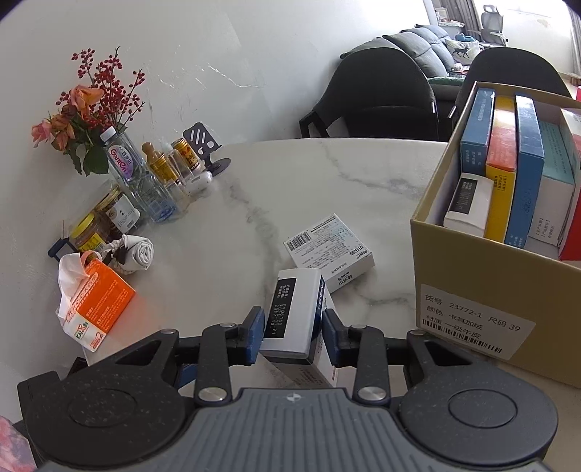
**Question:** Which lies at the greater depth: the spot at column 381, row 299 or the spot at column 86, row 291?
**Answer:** The spot at column 86, row 291.

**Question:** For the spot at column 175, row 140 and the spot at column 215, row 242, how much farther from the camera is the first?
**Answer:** 26 cm.

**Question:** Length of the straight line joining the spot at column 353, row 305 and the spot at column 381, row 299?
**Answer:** 3 cm.

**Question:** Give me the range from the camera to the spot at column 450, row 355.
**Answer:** 7 cm.

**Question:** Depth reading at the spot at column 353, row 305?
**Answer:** 27 cm.

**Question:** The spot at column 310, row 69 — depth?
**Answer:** 98 cm.

